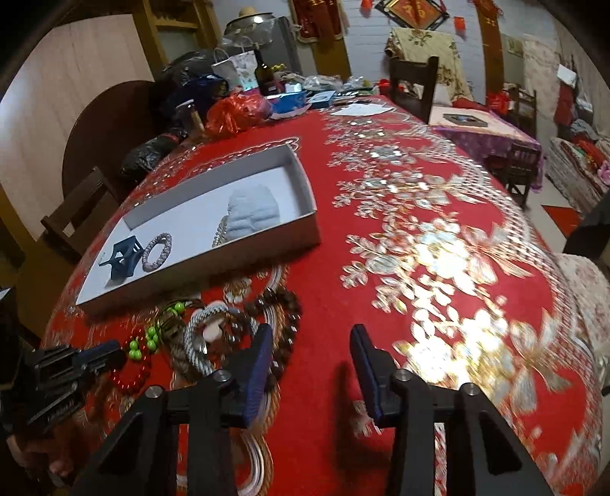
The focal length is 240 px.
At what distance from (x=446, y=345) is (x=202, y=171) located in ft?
1.714

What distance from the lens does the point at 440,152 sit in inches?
11.46

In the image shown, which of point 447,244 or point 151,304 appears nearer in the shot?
point 447,244

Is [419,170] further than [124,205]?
No

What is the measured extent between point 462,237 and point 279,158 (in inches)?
11.08

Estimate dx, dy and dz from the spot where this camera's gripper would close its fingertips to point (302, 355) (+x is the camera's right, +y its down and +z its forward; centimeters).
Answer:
(-0.4, 1.8, 1.7)

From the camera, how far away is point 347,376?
131 millimetres

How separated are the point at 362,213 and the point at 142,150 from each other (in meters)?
1.035

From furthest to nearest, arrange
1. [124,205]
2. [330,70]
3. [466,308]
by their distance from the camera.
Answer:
[330,70] → [124,205] → [466,308]

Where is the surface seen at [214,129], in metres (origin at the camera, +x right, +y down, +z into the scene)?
(-0.293, -0.448, 0.608)

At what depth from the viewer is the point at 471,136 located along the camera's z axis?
3.762 feet

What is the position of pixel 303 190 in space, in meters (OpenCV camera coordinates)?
(-0.004, -0.095, 0.267)

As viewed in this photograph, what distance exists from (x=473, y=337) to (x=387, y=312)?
65 millimetres

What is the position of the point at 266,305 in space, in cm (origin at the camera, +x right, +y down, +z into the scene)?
(-3.1, 2.6, 17.8)

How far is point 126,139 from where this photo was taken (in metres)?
0.843

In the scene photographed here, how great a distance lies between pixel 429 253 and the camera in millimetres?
175

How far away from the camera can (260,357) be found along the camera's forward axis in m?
0.094

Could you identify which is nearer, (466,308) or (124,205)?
(466,308)

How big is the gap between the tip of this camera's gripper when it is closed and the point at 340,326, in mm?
33

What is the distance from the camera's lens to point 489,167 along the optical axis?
48.70 inches

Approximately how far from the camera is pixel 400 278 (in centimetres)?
16.7

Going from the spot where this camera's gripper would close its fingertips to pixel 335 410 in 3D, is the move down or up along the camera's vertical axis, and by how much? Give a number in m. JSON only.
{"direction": "down", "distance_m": 0.044}

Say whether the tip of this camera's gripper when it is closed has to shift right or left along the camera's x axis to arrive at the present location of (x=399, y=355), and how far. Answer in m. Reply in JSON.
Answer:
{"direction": "right", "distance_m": 0.056}

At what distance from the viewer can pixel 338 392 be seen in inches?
4.95

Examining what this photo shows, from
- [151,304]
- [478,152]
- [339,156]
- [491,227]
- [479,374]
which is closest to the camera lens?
[479,374]

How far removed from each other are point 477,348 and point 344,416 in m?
0.095

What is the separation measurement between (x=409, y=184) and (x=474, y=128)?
1.697m
